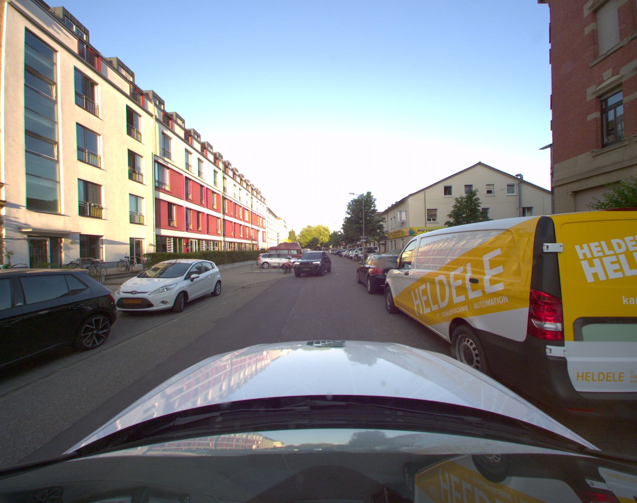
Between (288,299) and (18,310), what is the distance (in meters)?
5.49

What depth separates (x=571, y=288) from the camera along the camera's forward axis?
1.87 m

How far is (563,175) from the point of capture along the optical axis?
36.7 feet

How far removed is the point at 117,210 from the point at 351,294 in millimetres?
19703

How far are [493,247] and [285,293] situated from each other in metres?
7.41

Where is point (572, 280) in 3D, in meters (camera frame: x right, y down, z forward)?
(1.98, 0.24, 1.89)

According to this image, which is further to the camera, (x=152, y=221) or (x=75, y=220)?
(x=152, y=221)

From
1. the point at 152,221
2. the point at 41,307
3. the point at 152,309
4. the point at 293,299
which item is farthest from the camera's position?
the point at 152,221

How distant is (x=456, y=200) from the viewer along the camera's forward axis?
97.4 feet

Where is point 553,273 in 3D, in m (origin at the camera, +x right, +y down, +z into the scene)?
(1.78, 0.18, 1.84)

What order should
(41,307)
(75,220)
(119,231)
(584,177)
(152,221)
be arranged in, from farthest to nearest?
(152,221)
(119,231)
(75,220)
(584,177)
(41,307)

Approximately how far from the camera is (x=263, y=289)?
407 inches

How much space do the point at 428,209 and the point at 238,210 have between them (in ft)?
106

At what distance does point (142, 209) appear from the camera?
817 inches

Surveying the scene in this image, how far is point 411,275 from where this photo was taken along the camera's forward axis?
14.3 ft

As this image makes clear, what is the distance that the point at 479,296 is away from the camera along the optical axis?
2.48 metres

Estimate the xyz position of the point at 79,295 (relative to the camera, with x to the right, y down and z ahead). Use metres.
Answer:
(-4.20, 0.77, 4.10)

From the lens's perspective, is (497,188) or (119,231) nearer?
(119,231)

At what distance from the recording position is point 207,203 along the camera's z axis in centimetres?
3231

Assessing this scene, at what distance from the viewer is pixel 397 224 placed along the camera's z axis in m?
34.7

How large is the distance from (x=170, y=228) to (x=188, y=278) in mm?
20771

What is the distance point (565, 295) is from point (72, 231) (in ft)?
71.4

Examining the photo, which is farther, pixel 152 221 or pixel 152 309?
pixel 152 221
